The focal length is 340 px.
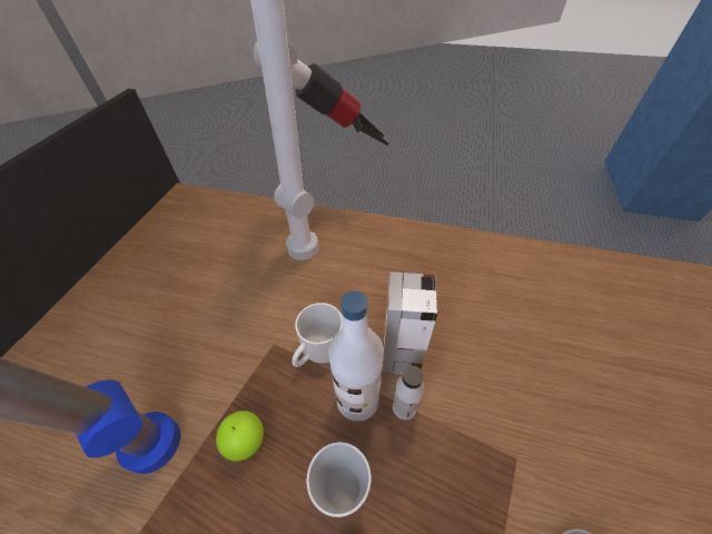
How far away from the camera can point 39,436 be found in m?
0.58

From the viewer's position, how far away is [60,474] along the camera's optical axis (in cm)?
54.2

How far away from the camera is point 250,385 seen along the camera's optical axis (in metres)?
0.63

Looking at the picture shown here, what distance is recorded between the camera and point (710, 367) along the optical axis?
0.64 meters

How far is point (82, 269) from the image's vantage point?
808mm

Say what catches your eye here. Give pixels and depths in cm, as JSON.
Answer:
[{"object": "bottle", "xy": [356, 361], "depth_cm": 43.2}, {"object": "box", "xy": [408, 319], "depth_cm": 49.8}, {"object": "cup", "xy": [338, 480], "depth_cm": 52.4}, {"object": "mug", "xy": [316, 329], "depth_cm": 69.8}]

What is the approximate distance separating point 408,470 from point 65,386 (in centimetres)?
47.5

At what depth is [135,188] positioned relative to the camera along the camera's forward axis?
0.91 metres

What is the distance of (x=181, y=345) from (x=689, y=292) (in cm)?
109.1

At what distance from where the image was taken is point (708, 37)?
151.9 centimetres

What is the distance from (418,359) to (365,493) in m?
0.22

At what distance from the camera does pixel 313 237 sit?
0.83 meters

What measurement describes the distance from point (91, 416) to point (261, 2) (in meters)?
0.58

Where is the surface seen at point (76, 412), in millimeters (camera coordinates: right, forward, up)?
(-324, 395, -168)

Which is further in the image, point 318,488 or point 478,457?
point 478,457

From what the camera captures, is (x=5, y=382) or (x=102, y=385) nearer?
(x=5, y=382)

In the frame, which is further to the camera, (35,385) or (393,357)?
(393,357)

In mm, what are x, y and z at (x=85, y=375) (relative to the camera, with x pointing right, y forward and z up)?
(-516, 650, -207)
